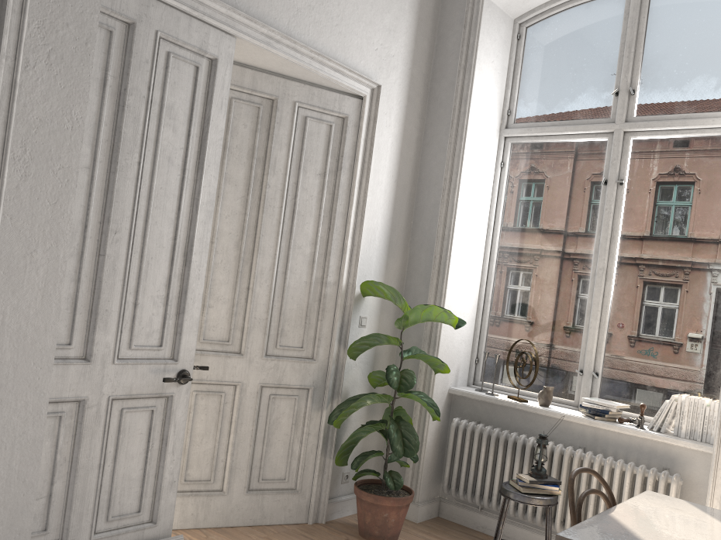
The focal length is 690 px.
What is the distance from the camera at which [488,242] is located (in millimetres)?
5178

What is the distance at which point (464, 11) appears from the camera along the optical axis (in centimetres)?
497

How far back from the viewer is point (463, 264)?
4.96m

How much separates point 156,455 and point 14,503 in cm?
74

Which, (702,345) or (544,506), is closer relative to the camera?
(544,506)

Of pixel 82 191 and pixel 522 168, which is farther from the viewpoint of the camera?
pixel 522 168

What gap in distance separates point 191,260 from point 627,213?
2.87 metres

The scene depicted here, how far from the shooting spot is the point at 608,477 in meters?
4.13

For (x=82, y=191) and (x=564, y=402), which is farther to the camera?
(x=564, y=402)

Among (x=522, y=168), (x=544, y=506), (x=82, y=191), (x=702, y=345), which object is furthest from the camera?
(x=522, y=168)

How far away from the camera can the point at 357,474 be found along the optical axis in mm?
4404

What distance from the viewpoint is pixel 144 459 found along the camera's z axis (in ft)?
11.4

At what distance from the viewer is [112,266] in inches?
128

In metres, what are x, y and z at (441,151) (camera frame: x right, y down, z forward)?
(0.58, -0.85, 4.97)

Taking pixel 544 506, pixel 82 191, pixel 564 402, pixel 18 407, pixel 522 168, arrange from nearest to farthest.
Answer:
pixel 18 407 < pixel 82 191 < pixel 544 506 < pixel 564 402 < pixel 522 168

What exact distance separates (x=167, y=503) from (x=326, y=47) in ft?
9.12

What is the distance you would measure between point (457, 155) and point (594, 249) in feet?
3.74

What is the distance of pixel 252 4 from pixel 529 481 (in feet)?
10.1

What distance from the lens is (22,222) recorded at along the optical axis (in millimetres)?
2882

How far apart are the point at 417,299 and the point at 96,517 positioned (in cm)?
257

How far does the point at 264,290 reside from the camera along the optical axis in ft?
14.0

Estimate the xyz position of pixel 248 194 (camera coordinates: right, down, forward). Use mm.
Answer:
(-685, -464, 4209)

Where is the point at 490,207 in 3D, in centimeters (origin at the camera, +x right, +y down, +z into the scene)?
(98, -47, 520)
